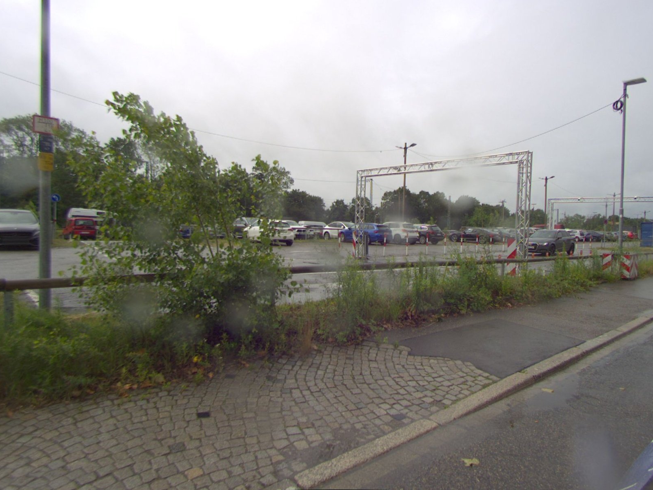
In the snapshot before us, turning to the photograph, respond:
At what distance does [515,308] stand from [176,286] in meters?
6.12

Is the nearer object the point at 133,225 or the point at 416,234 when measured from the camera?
the point at 133,225

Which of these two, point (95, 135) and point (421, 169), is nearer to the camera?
point (95, 135)

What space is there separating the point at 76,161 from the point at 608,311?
343 inches

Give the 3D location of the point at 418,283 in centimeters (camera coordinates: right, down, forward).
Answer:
(141, 56, 609)

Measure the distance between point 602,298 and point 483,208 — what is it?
36.6 meters

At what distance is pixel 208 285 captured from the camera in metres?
4.13

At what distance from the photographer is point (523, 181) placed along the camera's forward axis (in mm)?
11325

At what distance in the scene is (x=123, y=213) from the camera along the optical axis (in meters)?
4.31

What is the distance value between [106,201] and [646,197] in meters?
28.8

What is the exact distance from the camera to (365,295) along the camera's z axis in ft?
18.3

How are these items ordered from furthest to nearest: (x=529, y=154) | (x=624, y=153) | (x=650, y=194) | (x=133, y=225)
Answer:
1. (x=650, y=194)
2. (x=624, y=153)
3. (x=529, y=154)
4. (x=133, y=225)

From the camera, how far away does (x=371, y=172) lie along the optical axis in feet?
52.0

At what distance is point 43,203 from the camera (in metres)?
4.90

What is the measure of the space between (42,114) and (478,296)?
7039mm

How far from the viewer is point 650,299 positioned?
356 inches

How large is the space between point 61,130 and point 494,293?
768cm

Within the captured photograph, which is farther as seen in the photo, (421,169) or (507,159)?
(421,169)

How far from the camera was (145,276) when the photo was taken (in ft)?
15.5

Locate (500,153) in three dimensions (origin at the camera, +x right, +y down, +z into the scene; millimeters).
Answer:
(5209, -2625, 11874)

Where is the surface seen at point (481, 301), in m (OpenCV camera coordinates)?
(2.84, 0.99, 7.30)

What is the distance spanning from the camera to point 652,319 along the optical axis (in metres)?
7.24

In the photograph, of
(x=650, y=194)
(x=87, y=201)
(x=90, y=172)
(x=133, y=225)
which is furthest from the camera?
(x=650, y=194)
